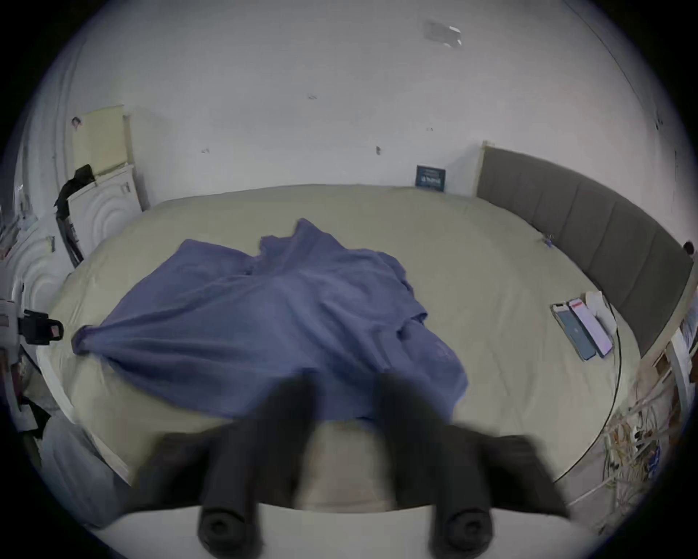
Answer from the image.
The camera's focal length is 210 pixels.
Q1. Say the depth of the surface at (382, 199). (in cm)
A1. 72.8

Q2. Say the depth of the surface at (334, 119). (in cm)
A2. 81.9

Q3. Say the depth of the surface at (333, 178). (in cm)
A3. 100.2

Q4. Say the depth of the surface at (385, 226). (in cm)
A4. 50.8

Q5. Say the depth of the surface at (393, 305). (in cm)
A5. 23.6

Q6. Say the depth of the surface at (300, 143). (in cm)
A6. 88.0

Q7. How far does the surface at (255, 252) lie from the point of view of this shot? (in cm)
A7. 39.1

